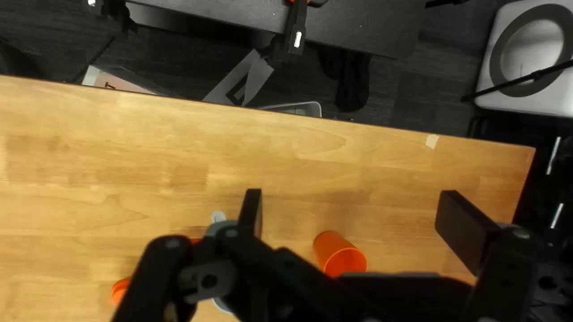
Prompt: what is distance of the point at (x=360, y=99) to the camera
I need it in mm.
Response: about 1363 mm

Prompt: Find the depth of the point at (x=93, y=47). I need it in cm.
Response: about 113.0 cm

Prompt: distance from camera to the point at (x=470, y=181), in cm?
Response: about 65.5 cm

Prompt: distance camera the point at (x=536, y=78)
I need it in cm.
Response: about 120.2 cm

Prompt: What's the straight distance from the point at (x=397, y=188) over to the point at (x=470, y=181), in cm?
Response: about 16.2 cm

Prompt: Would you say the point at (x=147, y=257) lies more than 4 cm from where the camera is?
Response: yes

